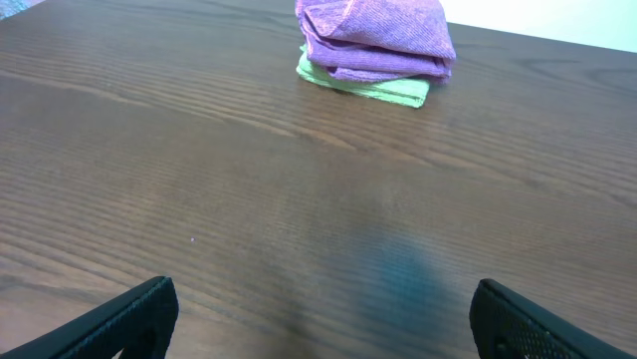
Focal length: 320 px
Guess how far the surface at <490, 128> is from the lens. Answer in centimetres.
35.1 cm.
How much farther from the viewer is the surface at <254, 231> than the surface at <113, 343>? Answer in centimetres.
17.9 cm.
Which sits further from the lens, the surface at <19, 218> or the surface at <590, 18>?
The surface at <590, 18>.
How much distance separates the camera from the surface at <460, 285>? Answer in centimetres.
23.0 cm.
